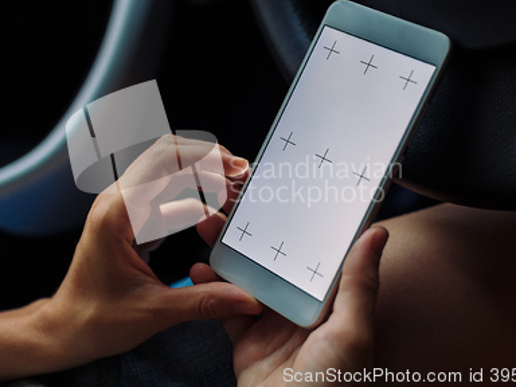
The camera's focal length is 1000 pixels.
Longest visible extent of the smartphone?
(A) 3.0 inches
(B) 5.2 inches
B
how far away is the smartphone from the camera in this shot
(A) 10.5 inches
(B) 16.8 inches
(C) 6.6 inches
B
